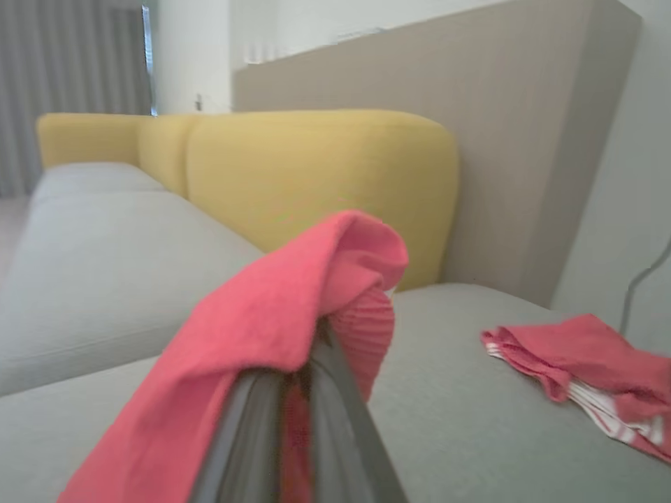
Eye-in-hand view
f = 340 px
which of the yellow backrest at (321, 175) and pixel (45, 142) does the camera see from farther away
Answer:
pixel (45, 142)
